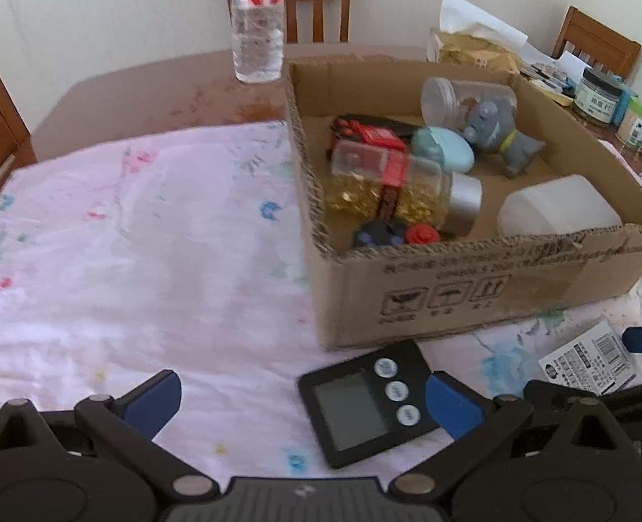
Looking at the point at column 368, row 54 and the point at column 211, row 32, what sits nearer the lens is the point at column 368, row 54.
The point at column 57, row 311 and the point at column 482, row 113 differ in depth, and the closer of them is the point at column 57, row 311.
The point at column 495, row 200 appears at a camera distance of 27 cm.
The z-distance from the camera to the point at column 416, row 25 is 111 cm.
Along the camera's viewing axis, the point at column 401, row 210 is 21 cm out.
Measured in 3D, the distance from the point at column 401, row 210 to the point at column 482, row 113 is 14 cm.
